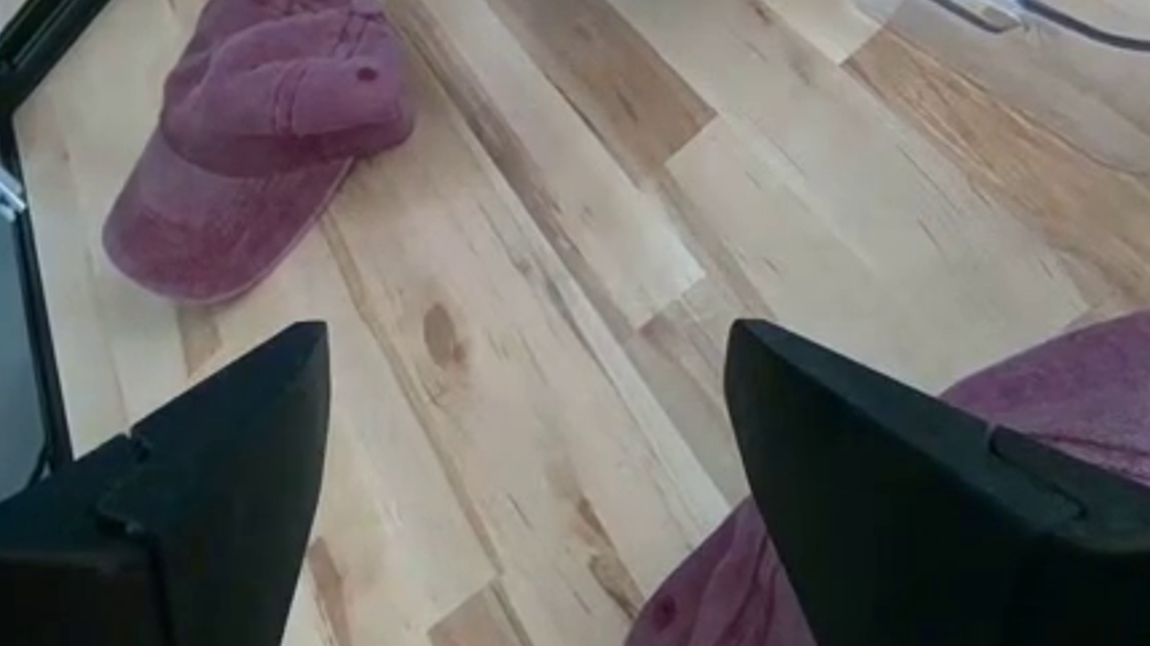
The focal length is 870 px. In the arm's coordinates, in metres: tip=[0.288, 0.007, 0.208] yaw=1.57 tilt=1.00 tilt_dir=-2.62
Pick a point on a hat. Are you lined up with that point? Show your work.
Hat: pixel (288, 84)
Going straight down, the gripper lands at: (934, 515)
Offset right in the image ≈ -0.223 m
Offset up in the image ≈ 0.204 m
Image right, in the arm's axes = (cos(yaw), sin(yaw)) = (cos(1.57), sin(1.57)) = (0.001, 1.000)
Image up, in the arm's axes = (-sin(yaw), cos(yaw)) = (-1.000, 0.001)
Move = offset right × image right + offset up × image up = -0.223 × (0.001, 1.000) + 0.204 × (-1.000, 0.001) = (-0.204, -0.223) m
Goal = tip + move = (0.288, 0.007) + (-0.204, -0.223) = (0.084, -0.216) m
Distance to move = √((-0.204)² + (-0.223)²) = 0.302 m
Lined up (within 0.02 m)? 0.302 ≥ 0.02, so no
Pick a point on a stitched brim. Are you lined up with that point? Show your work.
Stitched brim: pixel (205, 229)
Going straight down, the gripper lands at: (934, 515)
Offset right in the image ≈ -0.306 m
Offset up in the image ≈ 0.159 m
Image right, in the arm's axes = (cos(yaw), sin(yaw)) = (cos(1.57), sin(1.57)) = (0.001, 1.000)
Image up, in the arm's axes = (-sin(yaw), cos(yaw)) = (-1.000, 0.001)
Move = offset right × image right + offset up × image up = -0.306 × (0.001, 1.000) + 0.159 × (-1.000, 0.001) = (-0.159, -0.306) m
Goal = tip + move = (0.288, 0.007) + (-0.159, -0.306) = (0.129, -0.299) m
Distance to move = √((-0.159)² + (-0.306)²) = 0.345 m
Lined up (within 0.02 m)? 0.345 ≥ 0.02, so no
